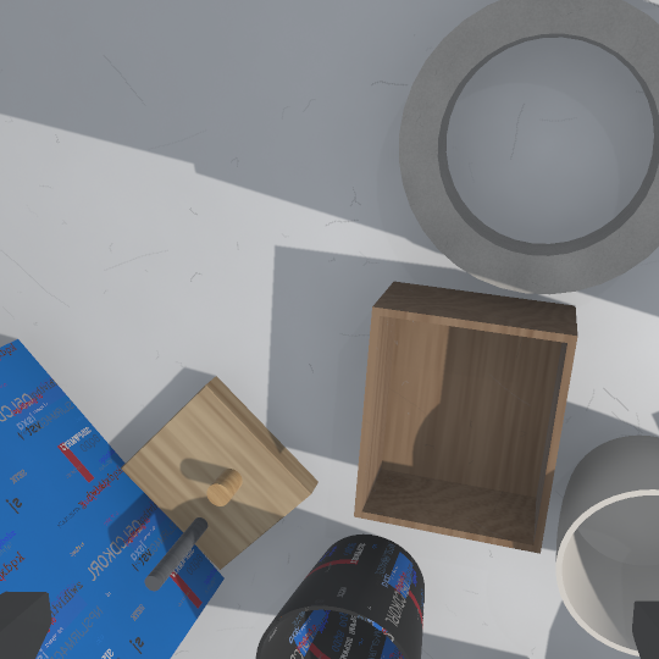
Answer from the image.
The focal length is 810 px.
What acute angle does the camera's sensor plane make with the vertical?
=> 67 degrees
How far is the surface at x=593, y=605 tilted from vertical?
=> 2 degrees
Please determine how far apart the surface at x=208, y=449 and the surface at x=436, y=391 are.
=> 10.7 cm
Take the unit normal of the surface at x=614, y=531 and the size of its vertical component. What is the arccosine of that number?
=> 0 degrees
